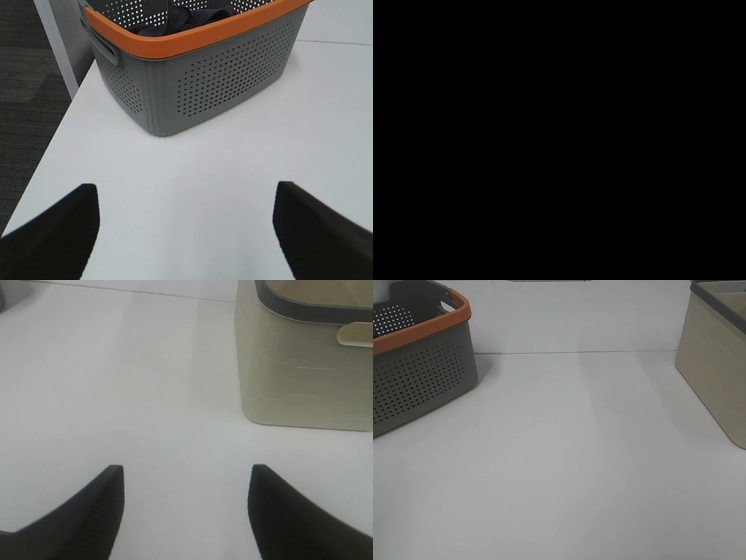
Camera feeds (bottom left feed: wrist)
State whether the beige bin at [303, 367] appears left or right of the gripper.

right

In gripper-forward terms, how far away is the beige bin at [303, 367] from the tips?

9.5 in

